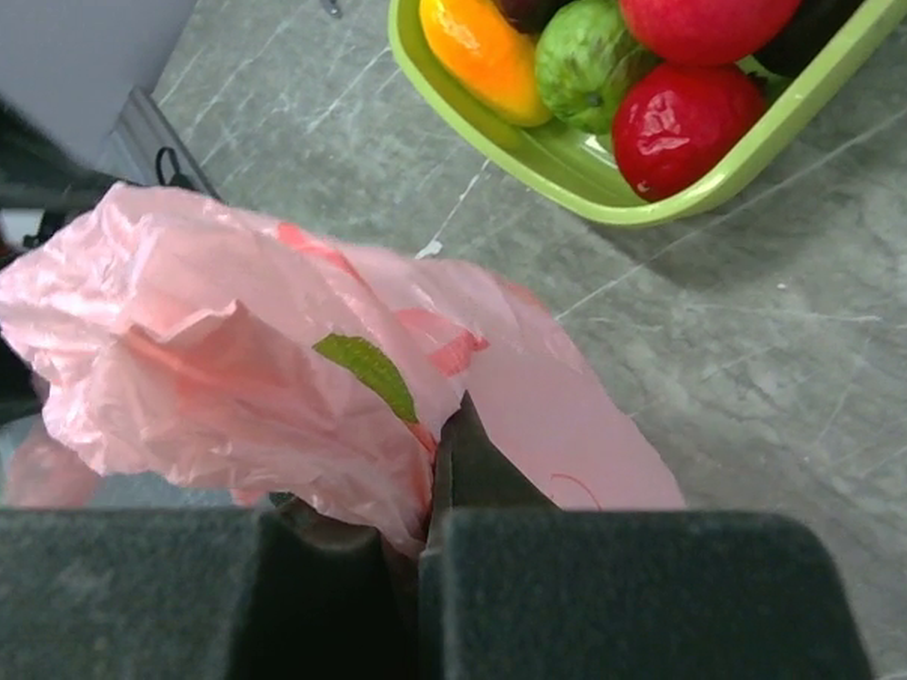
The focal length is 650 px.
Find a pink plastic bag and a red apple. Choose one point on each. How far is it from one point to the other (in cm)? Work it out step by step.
Pink plastic bag: pixel (257, 355), depth: about 9.0 cm
Red apple: pixel (710, 6), depth: about 26.3 cm
Gap across the image: about 18.3 cm
Depth gap = 26.3 - 9.0 = 17.3 cm
Distance = sqrt(gap across the image^2 + depth gap^2) = sqrt(18.3^2 + 17.3^2) = 25.2 cm
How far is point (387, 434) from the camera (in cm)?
9.9
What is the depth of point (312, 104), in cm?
59.5
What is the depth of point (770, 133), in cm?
27.1
